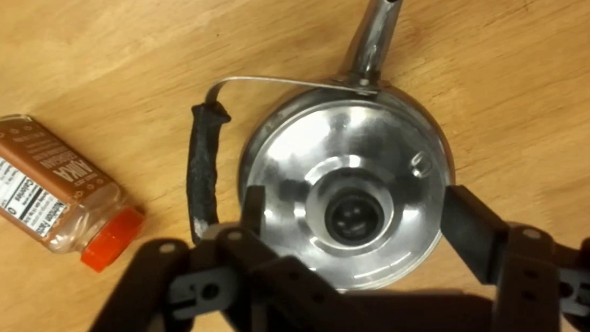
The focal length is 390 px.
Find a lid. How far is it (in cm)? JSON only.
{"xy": [347, 160], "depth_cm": 15.9}
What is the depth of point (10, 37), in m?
0.239
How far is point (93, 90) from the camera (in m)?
0.244
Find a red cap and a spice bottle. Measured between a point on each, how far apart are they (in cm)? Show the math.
Red cap: at (117, 234), depth ≈ 23.2 cm
Spice bottle: at (15, 166), depth ≈ 21.4 cm
Difference across the image ≈ 6.3 cm
Depth difference = 23.2 − 21.4 = 1.8 cm
Total distance = √(difference across the image² + depth difference²) = √(6.3² + 1.8²) = 6.6 cm
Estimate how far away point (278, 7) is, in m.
0.226
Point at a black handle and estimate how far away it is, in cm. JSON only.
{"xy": [209, 114], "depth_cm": 18.0}
